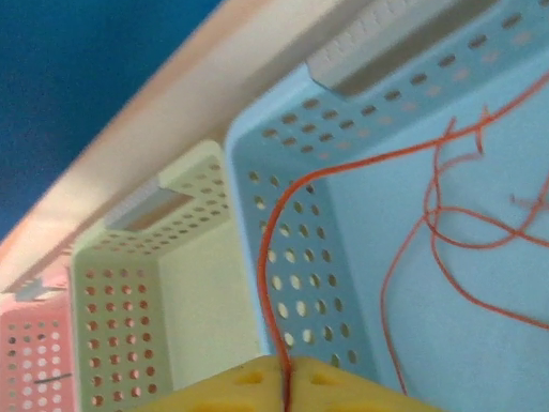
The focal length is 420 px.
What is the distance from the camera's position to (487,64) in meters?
0.20

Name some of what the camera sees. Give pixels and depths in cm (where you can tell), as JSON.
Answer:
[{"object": "thin orange cable", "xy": [265, 246]}, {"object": "blue basket", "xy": [306, 259], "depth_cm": 23.8}]

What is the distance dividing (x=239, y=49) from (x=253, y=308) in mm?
124

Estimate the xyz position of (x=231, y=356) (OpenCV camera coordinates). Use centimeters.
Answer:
(-3.4, 11.9, 32.5)

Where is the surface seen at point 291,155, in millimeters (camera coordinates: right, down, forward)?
(10, -29, 248)

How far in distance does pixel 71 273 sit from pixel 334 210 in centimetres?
23.5

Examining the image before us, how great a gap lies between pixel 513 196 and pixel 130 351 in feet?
1.04

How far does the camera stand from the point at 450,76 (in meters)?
0.20

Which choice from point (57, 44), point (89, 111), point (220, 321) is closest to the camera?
point (57, 44)

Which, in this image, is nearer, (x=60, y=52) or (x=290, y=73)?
(x=60, y=52)

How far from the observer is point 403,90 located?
0.688 feet

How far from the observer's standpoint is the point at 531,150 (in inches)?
7.75

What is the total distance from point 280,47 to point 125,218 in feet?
0.59

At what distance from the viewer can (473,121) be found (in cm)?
21.6

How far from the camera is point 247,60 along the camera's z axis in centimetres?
21.2

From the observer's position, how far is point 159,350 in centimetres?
37.7

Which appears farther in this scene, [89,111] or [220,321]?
[220,321]

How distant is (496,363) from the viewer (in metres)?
0.20
